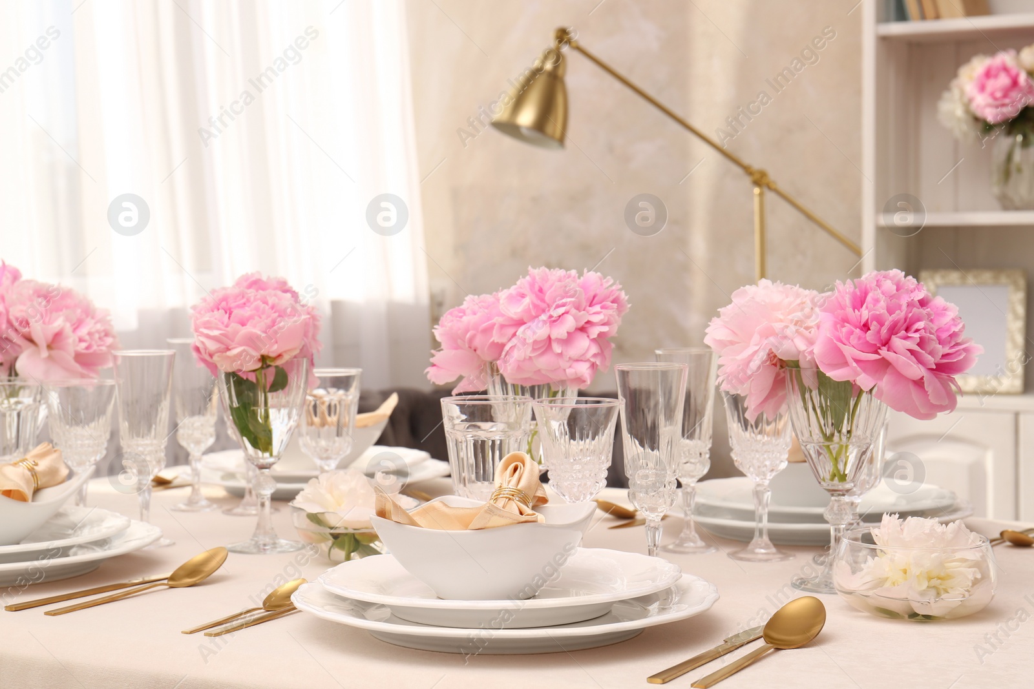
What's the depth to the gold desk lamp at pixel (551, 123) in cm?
239 cm

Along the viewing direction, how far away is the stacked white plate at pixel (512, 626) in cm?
103 cm

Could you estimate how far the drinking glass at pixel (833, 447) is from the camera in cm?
119 cm

